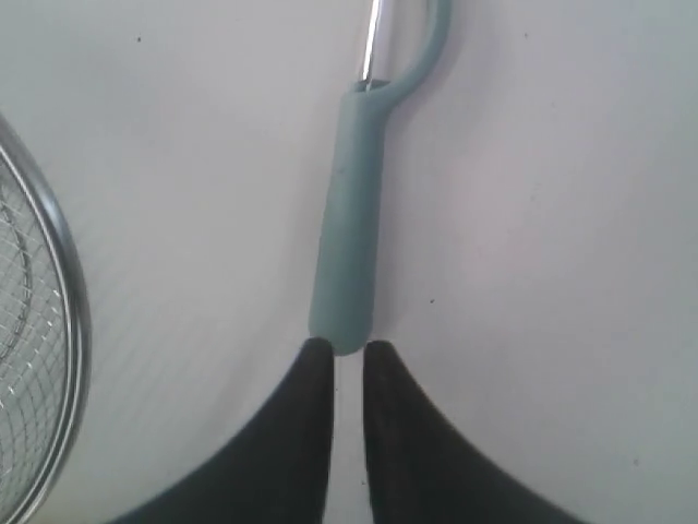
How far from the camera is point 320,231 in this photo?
207 millimetres

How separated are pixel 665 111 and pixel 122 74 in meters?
0.199

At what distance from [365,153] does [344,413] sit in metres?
0.106

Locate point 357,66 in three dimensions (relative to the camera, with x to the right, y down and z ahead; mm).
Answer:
(3, -62, 196)

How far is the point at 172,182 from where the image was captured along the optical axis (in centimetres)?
20.3

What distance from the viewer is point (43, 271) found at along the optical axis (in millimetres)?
205

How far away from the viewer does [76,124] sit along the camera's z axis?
0.650 ft

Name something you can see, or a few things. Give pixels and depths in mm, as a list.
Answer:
- peeler handle (350, 241): 194 mm

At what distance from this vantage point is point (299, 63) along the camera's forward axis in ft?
0.643

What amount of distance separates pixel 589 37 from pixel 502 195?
0.064m

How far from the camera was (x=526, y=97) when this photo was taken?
199mm

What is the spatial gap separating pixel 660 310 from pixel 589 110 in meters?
0.084

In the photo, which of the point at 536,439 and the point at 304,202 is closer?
the point at 536,439

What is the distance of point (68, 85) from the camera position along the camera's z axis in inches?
7.71

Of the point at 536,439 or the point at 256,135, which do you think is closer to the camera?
the point at 536,439

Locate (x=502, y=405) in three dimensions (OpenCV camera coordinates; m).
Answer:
(0.027, 0.029, 0.095)

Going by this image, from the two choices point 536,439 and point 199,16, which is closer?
point 536,439

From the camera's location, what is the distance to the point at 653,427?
223 millimetres
